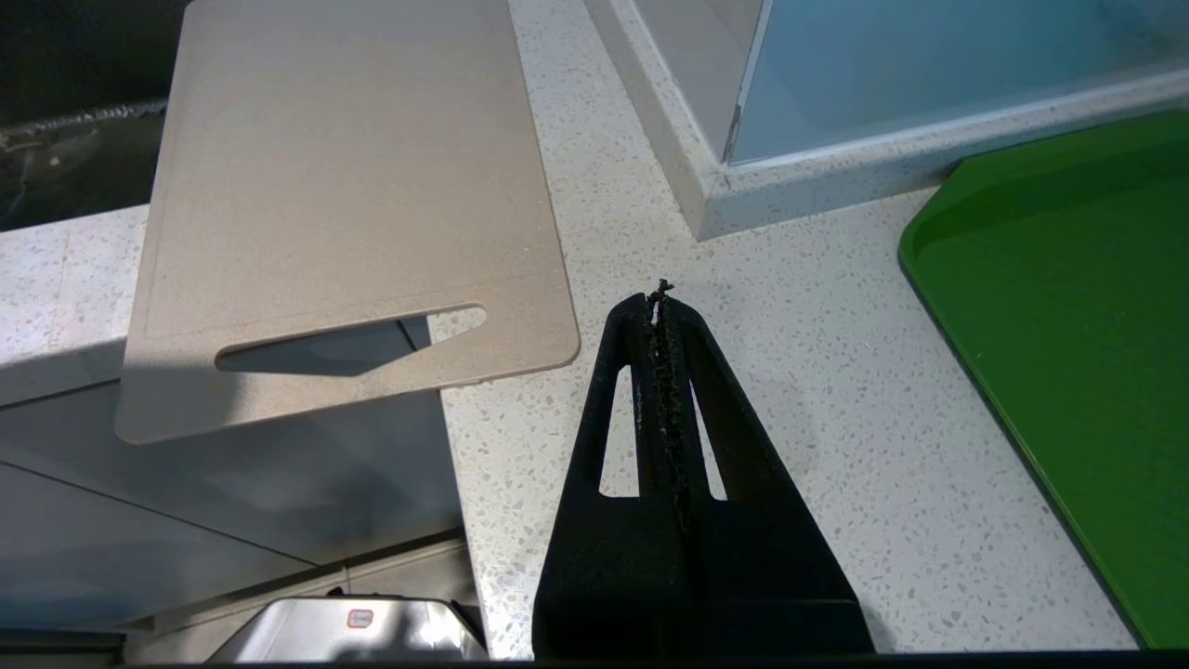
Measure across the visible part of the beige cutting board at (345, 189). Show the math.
Actual size: about 24.7 cm
Edges: (148, 226), (538, 154)
Size in pixels = sqrt((538 - 148)^2 + (226 - 154)^2) = 397 px
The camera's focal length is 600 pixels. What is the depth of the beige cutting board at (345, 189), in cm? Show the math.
Distance = focal length * actual size / size in pixels = 600 * 24.7 / 397 = 37.3 cm
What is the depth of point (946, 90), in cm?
33.3
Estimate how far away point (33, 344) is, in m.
0.335
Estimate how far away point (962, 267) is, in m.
0.362
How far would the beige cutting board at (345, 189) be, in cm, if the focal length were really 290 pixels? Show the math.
Distance = focal length * actual size / size in pixels = 290 * 24.7 / 397 = 18.0 cm
